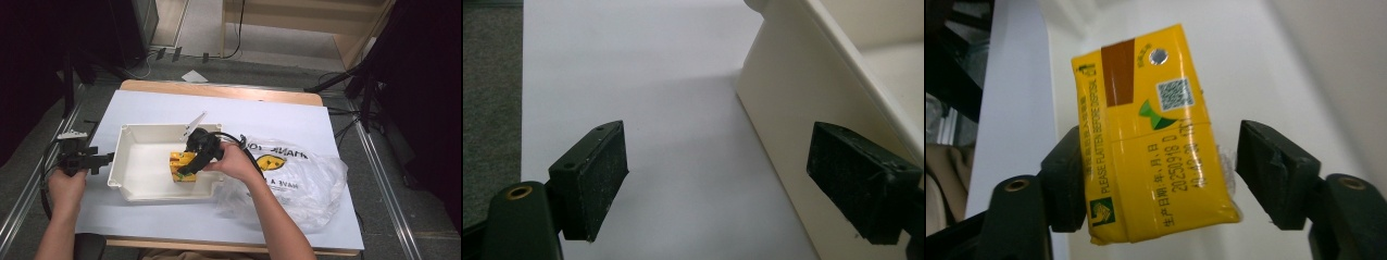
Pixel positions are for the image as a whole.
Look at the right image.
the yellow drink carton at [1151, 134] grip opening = 36 millimetres
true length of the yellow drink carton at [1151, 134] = 62 millimetres
